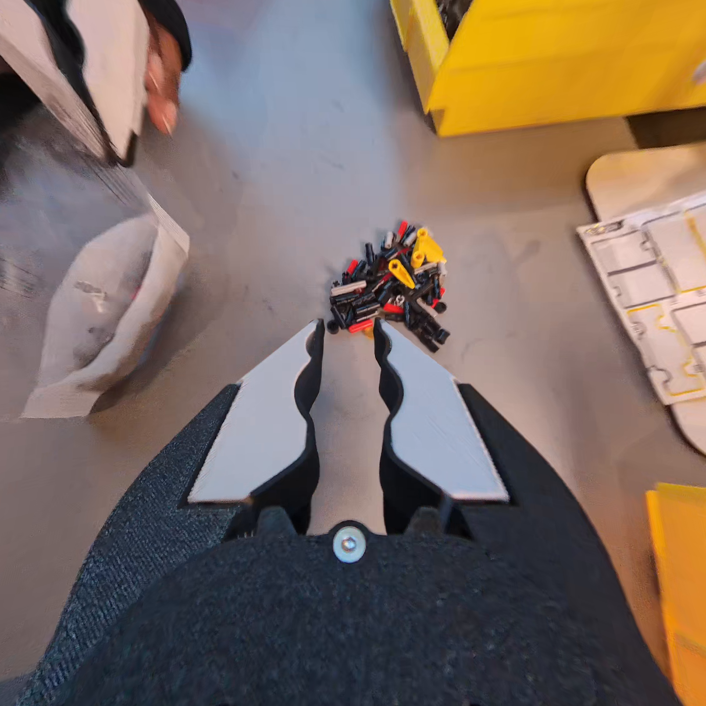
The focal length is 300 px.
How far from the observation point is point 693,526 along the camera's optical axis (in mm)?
130

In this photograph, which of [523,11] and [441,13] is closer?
[523,11]

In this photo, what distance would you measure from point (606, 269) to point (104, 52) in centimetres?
29.5

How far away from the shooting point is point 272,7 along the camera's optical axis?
0.873ft

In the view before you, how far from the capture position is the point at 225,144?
0.751 ft

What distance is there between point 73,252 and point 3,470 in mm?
146

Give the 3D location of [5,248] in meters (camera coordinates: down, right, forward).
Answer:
(-0.045, -0.151, 0.128)

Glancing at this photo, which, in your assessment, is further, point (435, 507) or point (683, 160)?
point (683, 160)

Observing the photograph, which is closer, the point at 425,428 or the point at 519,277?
the point at 425,428

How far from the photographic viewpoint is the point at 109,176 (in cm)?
22.4

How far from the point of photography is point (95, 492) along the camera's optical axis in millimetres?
168

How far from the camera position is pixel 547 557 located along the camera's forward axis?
5.4 cm

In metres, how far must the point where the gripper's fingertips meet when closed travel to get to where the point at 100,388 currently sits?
0.153

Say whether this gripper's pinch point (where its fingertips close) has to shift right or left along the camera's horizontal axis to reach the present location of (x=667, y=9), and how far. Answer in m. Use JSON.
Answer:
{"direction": "right", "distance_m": 0.177}

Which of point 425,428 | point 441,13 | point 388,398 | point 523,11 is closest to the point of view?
point 425,428

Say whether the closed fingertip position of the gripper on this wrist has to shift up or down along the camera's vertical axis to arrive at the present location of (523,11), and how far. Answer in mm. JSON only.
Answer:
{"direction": "up", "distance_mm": 166}

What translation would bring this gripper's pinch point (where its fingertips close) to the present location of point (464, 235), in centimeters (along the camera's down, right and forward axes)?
(-7.0, 8.0, 6.1)

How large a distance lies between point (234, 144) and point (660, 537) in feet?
1.200

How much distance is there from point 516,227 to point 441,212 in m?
0.055

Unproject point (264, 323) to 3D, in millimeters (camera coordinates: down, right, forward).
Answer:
(-20, -58, 195)

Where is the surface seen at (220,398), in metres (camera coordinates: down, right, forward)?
(0.013, -0.040, 0.089)

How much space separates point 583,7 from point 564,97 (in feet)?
0.202

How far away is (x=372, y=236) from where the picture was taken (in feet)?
0.696

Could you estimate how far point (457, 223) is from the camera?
0.216m

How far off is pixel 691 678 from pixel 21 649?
1.030ft

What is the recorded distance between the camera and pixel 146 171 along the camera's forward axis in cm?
22.1

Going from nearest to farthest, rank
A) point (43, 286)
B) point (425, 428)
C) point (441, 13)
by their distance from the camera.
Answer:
point (425, 428)
point (43, 286)
point (441, 13)
